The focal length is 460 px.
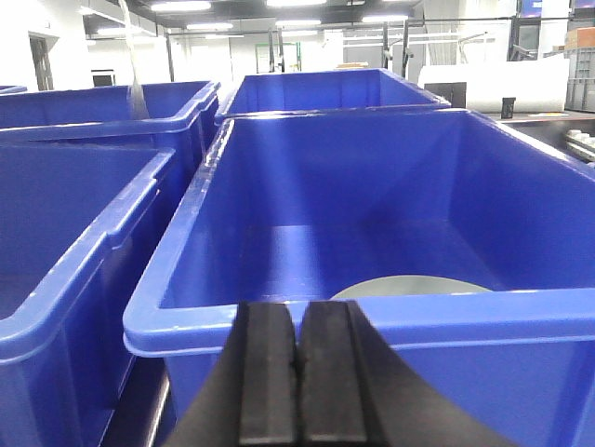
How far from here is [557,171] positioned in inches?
16.77

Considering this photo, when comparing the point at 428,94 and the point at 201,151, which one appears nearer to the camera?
the point at 201,151

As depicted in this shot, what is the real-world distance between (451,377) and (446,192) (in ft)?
1.56

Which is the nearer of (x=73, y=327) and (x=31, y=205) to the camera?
(x=73, y=327)

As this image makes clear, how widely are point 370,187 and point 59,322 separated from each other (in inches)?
19.50

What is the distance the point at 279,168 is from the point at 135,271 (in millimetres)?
307

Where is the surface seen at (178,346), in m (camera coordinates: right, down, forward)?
(-0.056, 0.065, 0.217)

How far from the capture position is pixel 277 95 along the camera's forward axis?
3.342ft

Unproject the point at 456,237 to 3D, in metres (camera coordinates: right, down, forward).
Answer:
(0.215, 0.040, 0.632)

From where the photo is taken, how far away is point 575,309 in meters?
0.22

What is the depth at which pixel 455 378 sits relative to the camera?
234mm

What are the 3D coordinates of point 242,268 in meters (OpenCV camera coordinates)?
(-0.069, 0.074, 0.564)

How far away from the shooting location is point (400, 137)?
0.65 m

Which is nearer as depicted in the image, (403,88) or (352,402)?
(352,402)

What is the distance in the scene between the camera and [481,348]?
0.23 metres

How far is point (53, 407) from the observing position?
0.26 metres

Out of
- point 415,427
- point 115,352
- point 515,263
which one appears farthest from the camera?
point 515,263

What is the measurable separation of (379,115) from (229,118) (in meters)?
0.21

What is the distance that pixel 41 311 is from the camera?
0.23 m

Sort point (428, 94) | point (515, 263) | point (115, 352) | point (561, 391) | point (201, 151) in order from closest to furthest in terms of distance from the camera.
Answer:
point (561, 391) → point (115, 352) → point (515, 263) → point (201, 151) → point (428, 94)

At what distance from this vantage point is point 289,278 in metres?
0.55

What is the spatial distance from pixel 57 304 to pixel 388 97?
0.83 meters

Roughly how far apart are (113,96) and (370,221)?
0.48 metres
